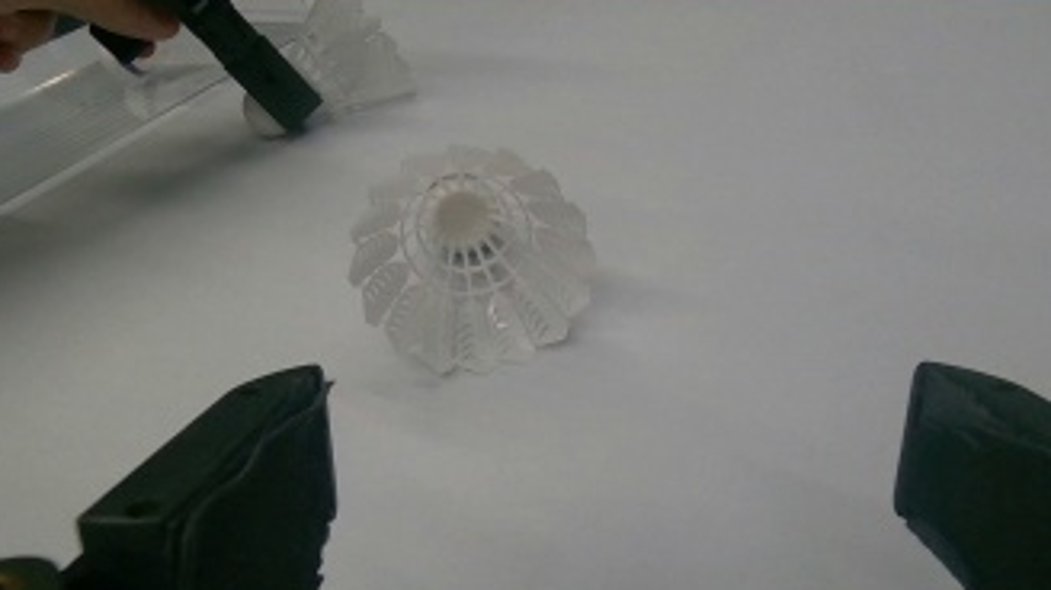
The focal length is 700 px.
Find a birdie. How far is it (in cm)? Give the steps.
Location: (469, 280)
Opposite edges: (354, 261), (594, 261)
Size in pixels = 594 - 354 = 240 px
Physical size ~ 6.5 cm
Distance from the camera = focal length * physical size / size in pixels = 700 * 6.5 / 240 = 19.0 cm
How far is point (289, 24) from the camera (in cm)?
46.6
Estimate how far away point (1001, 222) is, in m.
0.212
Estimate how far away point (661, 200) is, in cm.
25.1
